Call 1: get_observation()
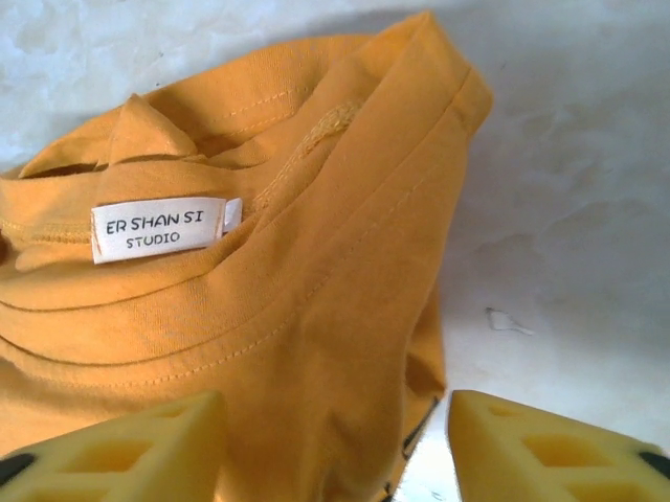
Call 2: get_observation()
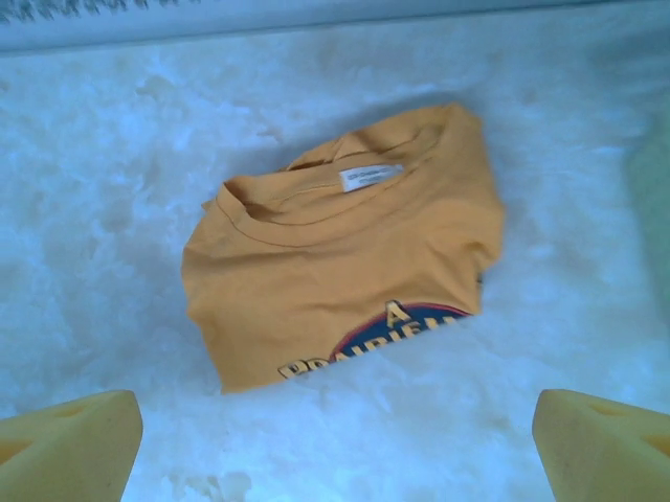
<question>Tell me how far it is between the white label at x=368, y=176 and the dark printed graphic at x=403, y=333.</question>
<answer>4.6 inches.</answer>
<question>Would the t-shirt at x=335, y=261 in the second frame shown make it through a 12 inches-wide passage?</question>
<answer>Yes.</answer>
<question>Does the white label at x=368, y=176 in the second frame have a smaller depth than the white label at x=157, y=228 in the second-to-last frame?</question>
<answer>No.</answer>
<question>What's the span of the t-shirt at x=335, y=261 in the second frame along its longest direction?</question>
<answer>9.1 inches.</answer>
